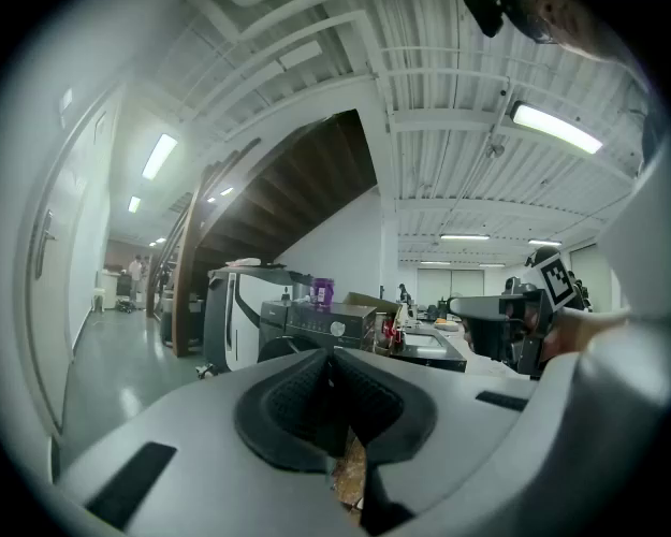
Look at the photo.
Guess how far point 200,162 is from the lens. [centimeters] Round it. 166 cm, roughly.
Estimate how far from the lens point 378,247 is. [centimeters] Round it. It's about 212 cm away.
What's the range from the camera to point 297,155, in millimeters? Looks like 1365 mm.
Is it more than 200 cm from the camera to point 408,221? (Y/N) Y
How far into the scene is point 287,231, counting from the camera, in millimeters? That's 2296 mm.
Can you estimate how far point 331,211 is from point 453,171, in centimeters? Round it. I'd say 183 cm.
